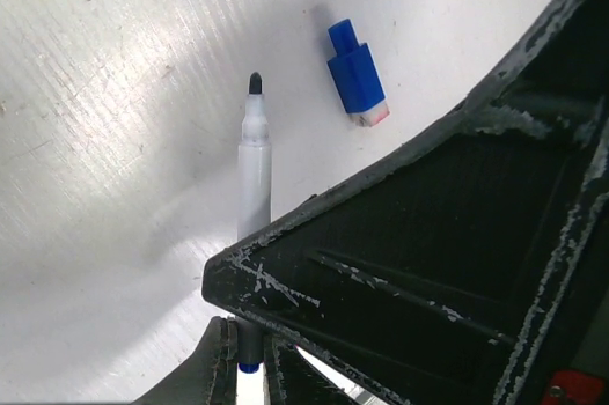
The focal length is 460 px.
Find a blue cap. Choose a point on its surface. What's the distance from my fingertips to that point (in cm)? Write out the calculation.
Where the fingertips would meet: pixel (253, 327), depth ≈ 14.9 cm
Blue cap: pixel (351, 67), depth ≈ 17.2 cm
Ahead = object depth − fingertip depth = 17.2 − 14.9 = 2.3 cm
Right of the fingertips ≈ 3.7 cm
Down from the fingertips ≈ -9.6 cm
Straight-line distance = √(ahead² + right² + down²) = √(2.3² + 3.7² + (-9.6)²) = 10.5 cm
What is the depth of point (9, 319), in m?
0.150
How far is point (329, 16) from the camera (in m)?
0.173
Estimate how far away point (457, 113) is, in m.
0.081
